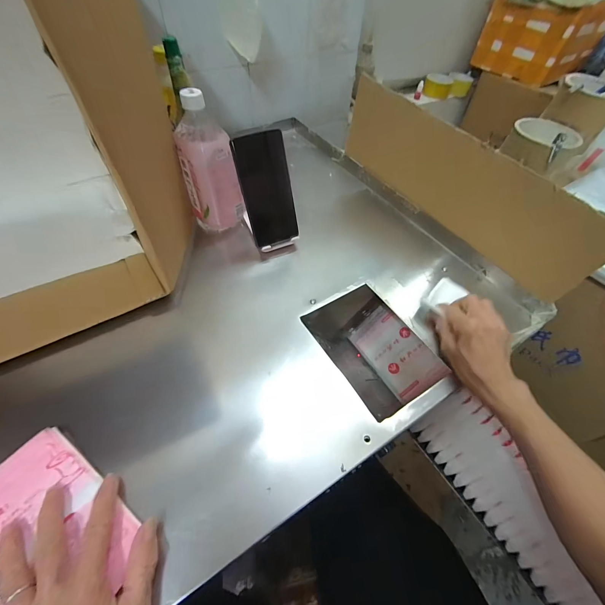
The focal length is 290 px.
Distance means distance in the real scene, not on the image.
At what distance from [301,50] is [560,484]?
86.7 cm

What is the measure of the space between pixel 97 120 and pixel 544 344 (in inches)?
28.76

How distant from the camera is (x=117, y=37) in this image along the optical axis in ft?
0.907

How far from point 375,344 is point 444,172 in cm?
30.8

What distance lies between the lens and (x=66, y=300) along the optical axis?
1.566 ft

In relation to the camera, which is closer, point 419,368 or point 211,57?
point 419,368

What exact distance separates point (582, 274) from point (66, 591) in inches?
23.69

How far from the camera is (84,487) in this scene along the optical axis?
28.2cm

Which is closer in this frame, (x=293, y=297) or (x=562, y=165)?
(x=562, y=165)

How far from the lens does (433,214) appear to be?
1.682 ft

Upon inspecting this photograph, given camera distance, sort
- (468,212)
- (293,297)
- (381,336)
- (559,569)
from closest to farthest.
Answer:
1. (559,569)
2. (468,212)
3. (381,336)
4. (293,297)

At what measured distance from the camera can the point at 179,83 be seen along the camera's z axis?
0.435 metres

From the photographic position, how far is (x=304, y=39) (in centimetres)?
64.7

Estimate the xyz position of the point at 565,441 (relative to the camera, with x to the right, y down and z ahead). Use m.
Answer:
(0.273, 0.144, 0.304)

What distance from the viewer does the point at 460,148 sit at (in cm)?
43.1

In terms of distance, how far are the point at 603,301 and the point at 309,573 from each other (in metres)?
0.609

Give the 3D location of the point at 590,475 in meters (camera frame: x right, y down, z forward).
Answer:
(0.278, 0.167, 0.283)

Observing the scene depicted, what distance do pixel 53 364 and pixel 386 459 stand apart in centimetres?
90.7

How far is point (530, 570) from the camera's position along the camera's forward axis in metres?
0.339

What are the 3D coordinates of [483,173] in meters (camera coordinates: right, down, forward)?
(0.258, -0.183, 0.418)

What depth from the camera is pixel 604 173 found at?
0.535m

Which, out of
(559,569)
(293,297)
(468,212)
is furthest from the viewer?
(293,297)

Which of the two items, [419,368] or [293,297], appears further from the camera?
[293,297]
